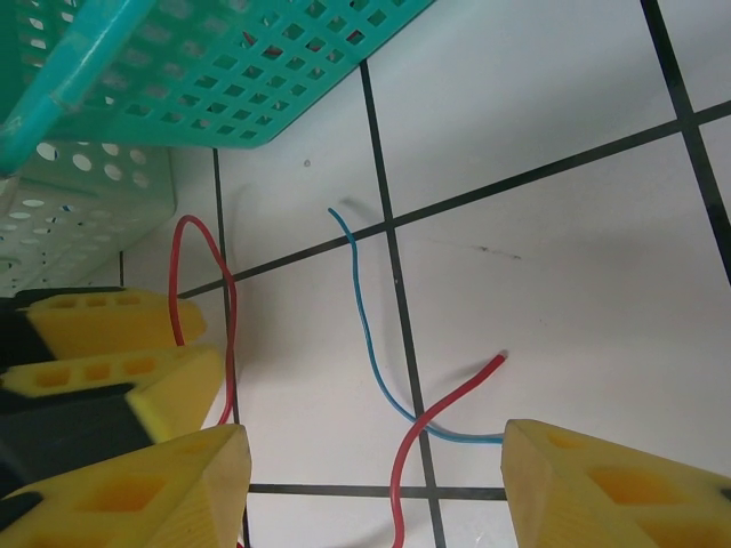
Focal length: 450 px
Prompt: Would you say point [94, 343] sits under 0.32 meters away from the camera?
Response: yes

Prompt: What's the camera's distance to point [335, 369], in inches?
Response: I'd estimate 7.4 inches.

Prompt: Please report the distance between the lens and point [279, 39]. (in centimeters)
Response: Roughly 15.1 centimeters from the viewpoint.

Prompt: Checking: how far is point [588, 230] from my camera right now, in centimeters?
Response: Its depth is about 13.8 centimeters.

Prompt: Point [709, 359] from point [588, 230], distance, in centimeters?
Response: About 4.7 centimeters apart.

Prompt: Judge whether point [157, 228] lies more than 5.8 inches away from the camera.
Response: yes

